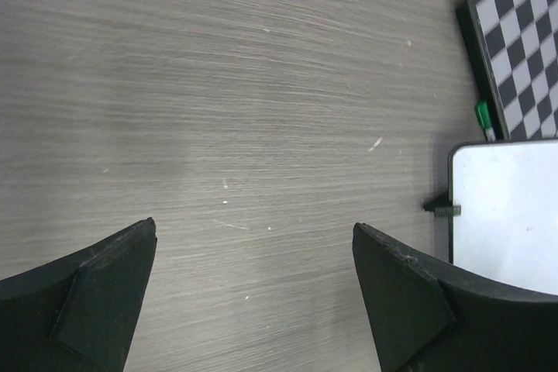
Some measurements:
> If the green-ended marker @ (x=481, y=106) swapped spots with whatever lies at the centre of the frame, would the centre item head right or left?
right
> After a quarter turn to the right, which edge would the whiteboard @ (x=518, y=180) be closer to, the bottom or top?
bottom
